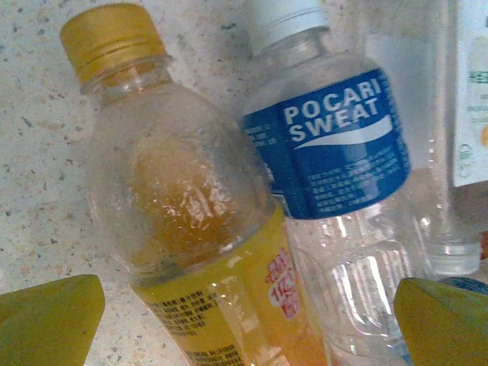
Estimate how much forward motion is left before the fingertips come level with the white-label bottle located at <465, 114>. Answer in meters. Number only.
0.074
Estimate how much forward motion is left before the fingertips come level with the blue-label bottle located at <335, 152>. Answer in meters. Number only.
0.030
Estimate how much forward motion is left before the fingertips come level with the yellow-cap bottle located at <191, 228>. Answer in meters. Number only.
0.007
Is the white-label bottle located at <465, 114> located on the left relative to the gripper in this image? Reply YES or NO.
NO
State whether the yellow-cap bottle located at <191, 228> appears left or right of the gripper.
left
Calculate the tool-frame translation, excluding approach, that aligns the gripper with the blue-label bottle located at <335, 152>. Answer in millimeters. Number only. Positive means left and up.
-30, 35
